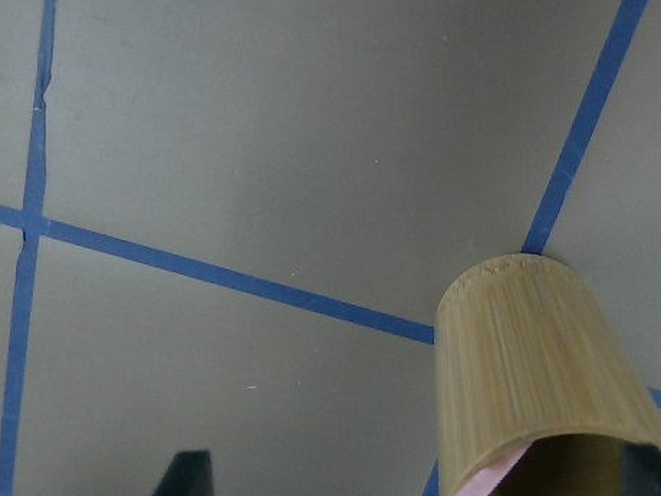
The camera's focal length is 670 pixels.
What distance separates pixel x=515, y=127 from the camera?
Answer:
It's 28.7 centimetres away.
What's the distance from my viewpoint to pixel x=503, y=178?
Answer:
That's 29.6 centimetres.
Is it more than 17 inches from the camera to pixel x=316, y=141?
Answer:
No
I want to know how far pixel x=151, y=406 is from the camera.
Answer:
37.1 centimetres, roughly.
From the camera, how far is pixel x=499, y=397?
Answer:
Roughly 21.8 centimetres.
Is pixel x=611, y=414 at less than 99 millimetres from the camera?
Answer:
No
